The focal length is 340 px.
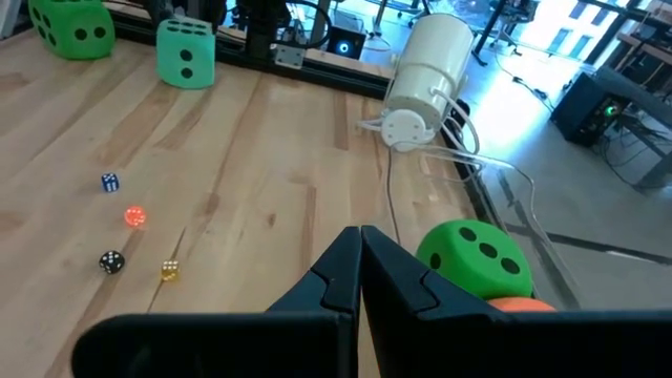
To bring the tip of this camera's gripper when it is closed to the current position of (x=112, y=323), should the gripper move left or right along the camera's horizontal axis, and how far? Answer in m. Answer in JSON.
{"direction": "left", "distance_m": 0.033}

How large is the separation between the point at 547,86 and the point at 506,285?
4.30 meters

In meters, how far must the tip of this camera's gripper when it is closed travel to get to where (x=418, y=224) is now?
0.34

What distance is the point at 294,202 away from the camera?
40.9 cm

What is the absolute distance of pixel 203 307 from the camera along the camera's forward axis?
28.8 centimetres

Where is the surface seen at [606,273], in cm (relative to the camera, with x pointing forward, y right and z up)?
(179.7, 144.7, -46.3)

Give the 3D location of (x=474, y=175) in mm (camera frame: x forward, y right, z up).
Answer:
(522, 214, 16)

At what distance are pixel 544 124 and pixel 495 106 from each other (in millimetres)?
497

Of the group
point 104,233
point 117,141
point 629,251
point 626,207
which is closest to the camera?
point 104,233

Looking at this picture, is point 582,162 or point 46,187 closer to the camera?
point 46,187

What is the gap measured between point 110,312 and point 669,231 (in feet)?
10.40

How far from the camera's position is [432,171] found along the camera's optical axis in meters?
0.53

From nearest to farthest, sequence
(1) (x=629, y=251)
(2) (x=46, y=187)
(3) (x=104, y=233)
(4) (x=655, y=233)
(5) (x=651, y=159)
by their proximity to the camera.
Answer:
(3) (x=104, y=233), (2) (x=46, y=187), (1) (x=629, y=251), (4) (x=655, y=233), (5) (x=651, y=159)

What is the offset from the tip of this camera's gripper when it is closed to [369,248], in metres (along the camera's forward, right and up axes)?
(-0.018, -0.001, 0.002)

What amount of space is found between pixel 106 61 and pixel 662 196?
3639 mm

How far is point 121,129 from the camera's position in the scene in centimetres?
42.6

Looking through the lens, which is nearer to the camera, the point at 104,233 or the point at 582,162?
the point at 104,233

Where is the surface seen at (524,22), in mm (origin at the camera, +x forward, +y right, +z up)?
(3969, 2232, 1918)

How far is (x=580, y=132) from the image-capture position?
295.1 centimetres

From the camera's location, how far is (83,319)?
0.26 meters

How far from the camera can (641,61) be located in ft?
10.28

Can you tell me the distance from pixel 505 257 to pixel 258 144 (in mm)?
333

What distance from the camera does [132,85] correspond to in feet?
1.67

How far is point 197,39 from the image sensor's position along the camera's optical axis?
1.643 feet

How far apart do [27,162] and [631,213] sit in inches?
122.60

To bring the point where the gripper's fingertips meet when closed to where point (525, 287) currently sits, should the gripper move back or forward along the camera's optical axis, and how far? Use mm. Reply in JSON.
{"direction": "forward", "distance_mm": 173}

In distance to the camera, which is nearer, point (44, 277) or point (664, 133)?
point (44, 277)
